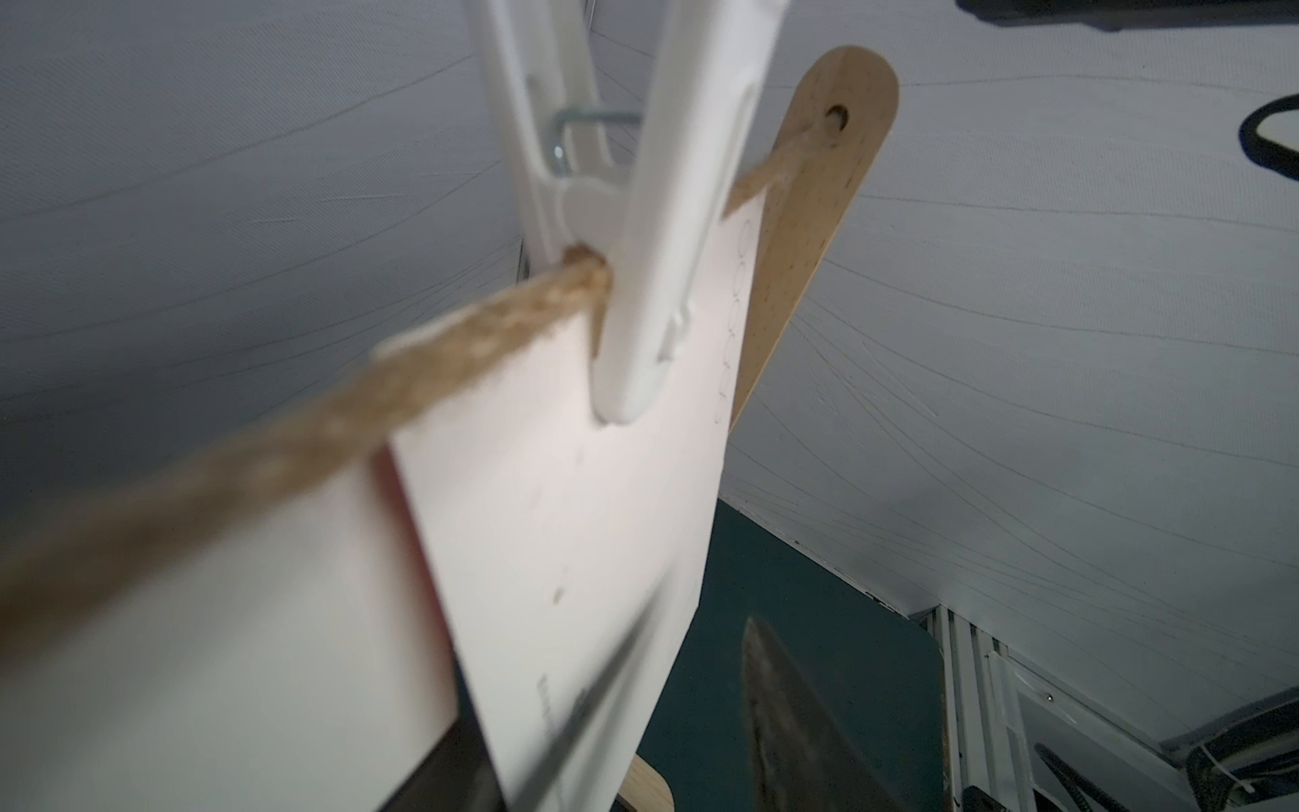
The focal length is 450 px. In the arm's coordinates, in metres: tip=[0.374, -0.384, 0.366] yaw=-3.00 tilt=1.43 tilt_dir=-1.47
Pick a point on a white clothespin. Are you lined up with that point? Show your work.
White clothespin: at (675, 245)
Going straight down, the gripper lands at: (628, 679)
Gap right in the image ≈ -0.020 m (measured in the arm's xy plane; from this camera angle, the point appears right of the landing spot)
Gap up in the image ≈ 0.005 m
Image right, in the arm's axes = (cos(yaw), sin(yaw)) = (cos(-3.00), sin(-3.00)) = (-0.990, -0.141)
Image up, in the arm's axes = (-sin(yaw), cos(yaw)) = (0.141, -0.990)
Move = gap right × image right + gap up × image up = -0.020 × (-0.990, -0.141) + 0.005 × (0.141, -0.990) = (0.021, -0.002) m
Target = tip + move = (0.374, -0.384) + (0.021, -0.002) = (0.395, -0.386) m
Distance to move = √(0.021² + (-0.002)²) = 0.021 m
Lined up (within 0.02 m)? 0.021 ≥ 0.02, so no
